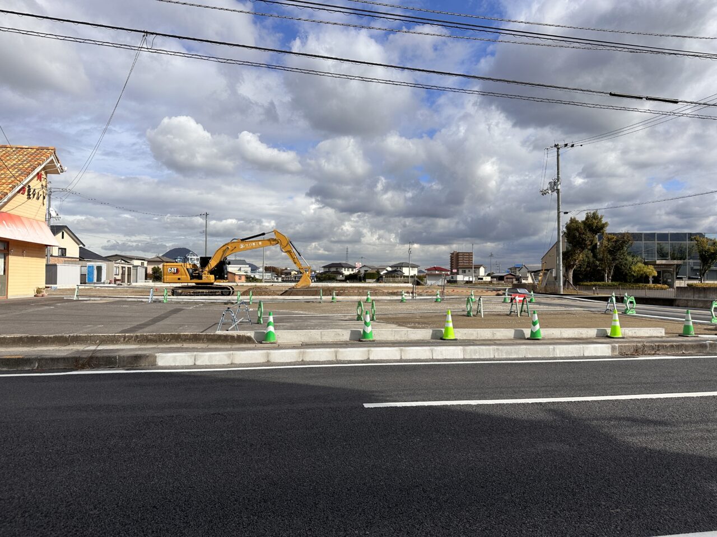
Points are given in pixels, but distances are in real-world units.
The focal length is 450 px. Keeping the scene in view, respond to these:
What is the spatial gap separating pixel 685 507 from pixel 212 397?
5108mm

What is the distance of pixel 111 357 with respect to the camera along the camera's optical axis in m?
8.32

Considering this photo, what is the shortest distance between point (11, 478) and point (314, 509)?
249 cm

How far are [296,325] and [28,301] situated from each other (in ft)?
49.9

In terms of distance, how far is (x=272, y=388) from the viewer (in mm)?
6535

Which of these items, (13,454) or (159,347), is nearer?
(13,454)

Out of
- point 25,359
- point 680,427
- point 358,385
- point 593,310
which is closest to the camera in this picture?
point 680,427

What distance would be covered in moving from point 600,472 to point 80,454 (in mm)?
4545

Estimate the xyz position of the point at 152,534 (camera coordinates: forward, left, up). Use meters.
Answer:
(2.86, 1.30, -1.68)

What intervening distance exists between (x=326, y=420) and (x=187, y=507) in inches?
80.3

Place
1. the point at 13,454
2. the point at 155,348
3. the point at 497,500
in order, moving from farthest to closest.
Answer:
1. the point at 155,348
2. the point at 13,454
3. the point at 497,500

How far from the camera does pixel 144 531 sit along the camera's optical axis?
290 cm

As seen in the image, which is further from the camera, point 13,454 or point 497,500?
point 13,454

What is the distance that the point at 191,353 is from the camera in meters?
8.73

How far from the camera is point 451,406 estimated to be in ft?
18.6

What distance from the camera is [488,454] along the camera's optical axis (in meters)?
4.15

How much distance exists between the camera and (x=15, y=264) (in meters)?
22.7

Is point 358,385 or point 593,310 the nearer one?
point 358,385

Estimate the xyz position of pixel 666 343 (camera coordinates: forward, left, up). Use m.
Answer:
(10.46, -7.10, -1.74)

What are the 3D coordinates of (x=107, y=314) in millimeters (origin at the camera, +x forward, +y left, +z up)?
(17422, 9647, -1774)

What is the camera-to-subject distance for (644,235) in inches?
2206

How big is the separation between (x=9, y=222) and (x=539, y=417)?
78.6ft

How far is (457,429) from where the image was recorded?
15.8 feet
